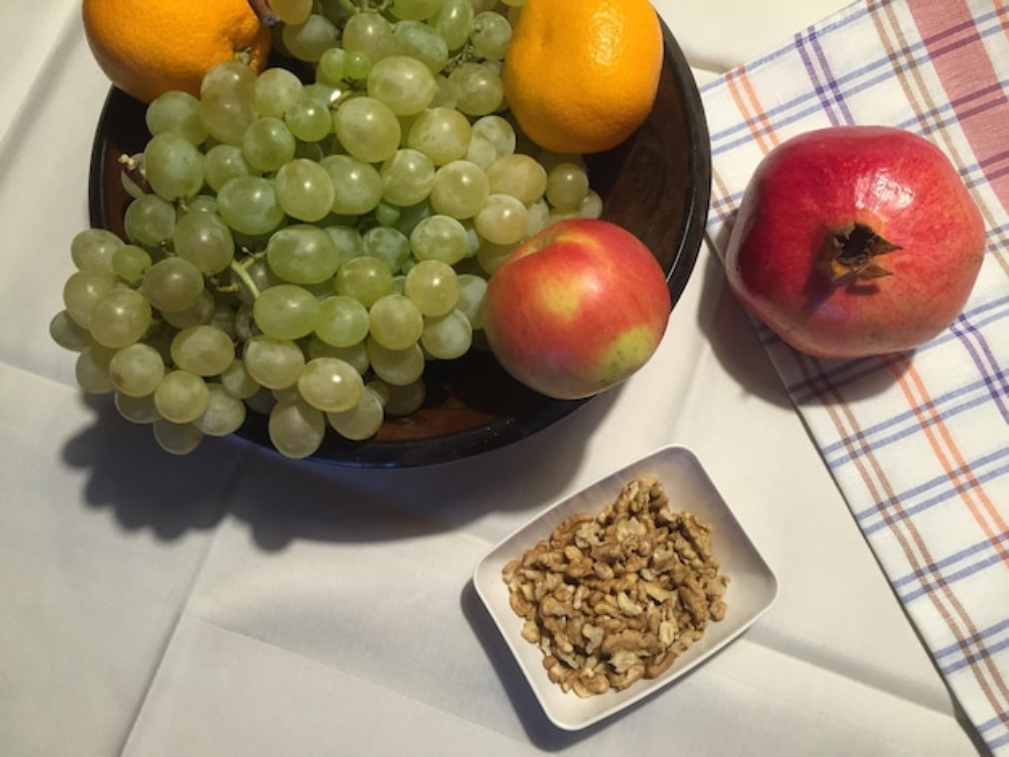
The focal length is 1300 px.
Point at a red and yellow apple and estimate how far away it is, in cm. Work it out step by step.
Position in the image: (576, 308)
Edges: (495, 356), (655, 260)
Apparent size = √((655 - 495)² + (356 - 260)²) = 187 px
Real size ≈ 7.1 cm
Distance from the camera = focal length · real size / apparent size = 1300 · 7.1 / 187 = 49.4 cm
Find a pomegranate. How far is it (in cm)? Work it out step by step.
Position in the image: (855, 242)
Edges: (726, 255), (984, 226)
Apparent size = √((984 - 726)² + (255 - 226)²) = 260 px
Real size ≈ 10.5 cm
Distance from the camera = focal length · real size / apparent size = 1300 · 10.5 / 260 = 52.5 cm
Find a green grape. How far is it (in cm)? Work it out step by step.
Position in the image: (303, 255)
Edges: (266, 248), (339, 260)
Apparent size = √((339 - 266)² + (260 - 248)²) = 74 px
Real size ≈ 2.7 cm
Distance from the camera = focal length · real size / apparent size = 1300 · 2.7 / 74 = 47.4 cm
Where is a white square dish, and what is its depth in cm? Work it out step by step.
Position in the image: (592, 501)
Edges: (514, 656), (737, 521)
Apparent size = √((737 - 514)² + (656 - 521)²) = 261 px
Real size ≈ 11.2 cm
Distance from the camera = focal length · real size / apparent size = 1300 · 11.2 / 261 = 55.8 cm
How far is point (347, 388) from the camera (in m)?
0.483
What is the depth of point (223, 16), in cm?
50.5
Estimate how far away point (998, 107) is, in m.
0.582
